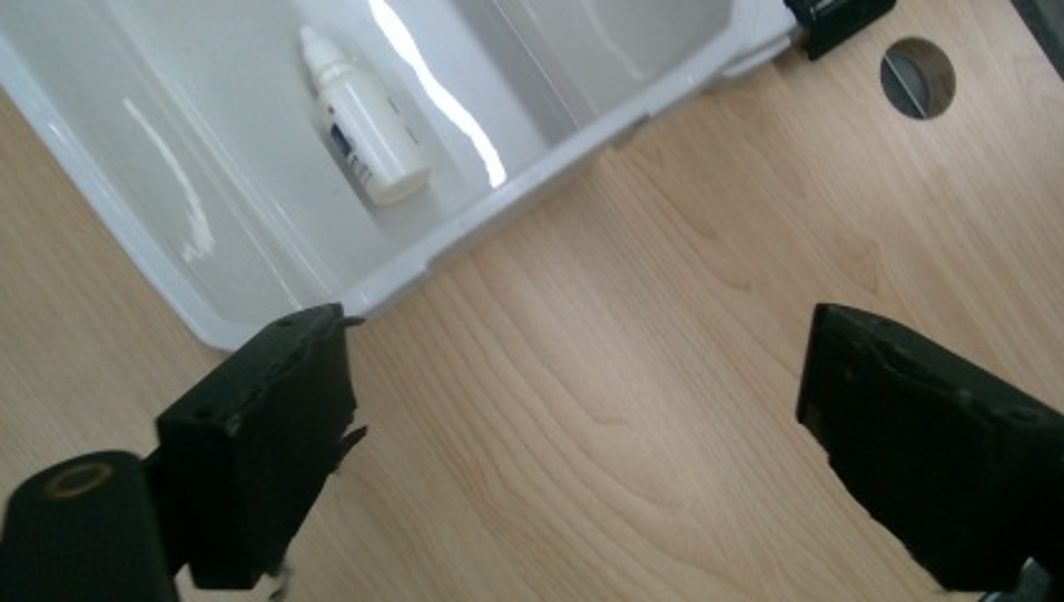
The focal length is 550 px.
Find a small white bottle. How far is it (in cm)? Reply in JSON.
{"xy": [370, 134], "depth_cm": 22.2}
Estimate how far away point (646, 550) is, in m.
0.267
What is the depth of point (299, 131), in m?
0.254
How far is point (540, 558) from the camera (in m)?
0.259
